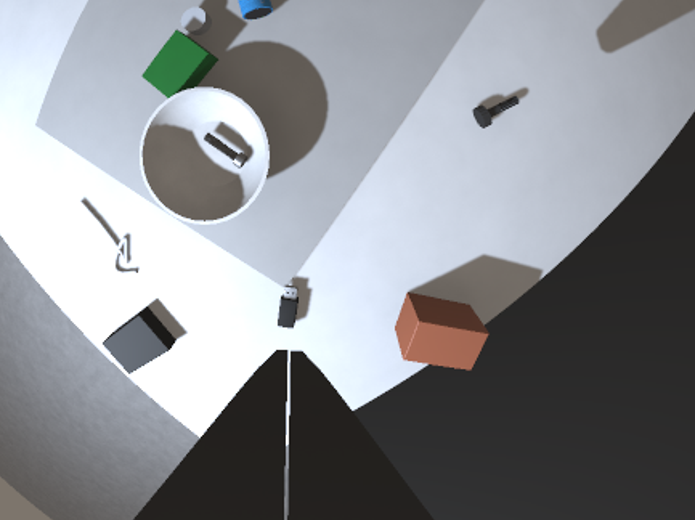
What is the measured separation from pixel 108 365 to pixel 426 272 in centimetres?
156.6

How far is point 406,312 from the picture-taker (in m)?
0.329

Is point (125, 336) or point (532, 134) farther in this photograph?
point (125, 336)

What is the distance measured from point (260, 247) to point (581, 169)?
336mm

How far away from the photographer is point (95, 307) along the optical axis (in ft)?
1.120

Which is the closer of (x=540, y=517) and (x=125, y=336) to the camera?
(x=540, y=517)

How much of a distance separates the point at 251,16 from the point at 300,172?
0.144 meters

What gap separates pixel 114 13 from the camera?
23.0 cm

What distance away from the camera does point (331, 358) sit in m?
0.369

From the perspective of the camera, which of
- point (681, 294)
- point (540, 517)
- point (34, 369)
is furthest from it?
point (34, 369)

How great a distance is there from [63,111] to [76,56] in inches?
2.38

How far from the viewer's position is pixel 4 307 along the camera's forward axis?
1.185 metres

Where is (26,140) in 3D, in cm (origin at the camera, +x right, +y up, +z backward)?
(-35.6, 14.1, -26.6)

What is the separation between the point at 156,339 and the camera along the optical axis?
0.332 metres

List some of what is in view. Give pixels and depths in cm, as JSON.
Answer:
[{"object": "block", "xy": [178, 65], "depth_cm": 23.3}, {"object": "USB stick", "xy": [288, 307], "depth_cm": 33.2}, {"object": "bolt", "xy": [227, 151], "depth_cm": 27.4}, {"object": "bowl", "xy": [196, 162], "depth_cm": 28.7}, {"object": "cap", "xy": [196, 21], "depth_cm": 23.1}]

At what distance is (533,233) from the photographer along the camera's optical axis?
1.078 feet

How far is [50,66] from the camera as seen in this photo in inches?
9.48

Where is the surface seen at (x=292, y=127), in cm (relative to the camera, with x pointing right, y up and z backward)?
(-4.4, 11.3, -28.5)
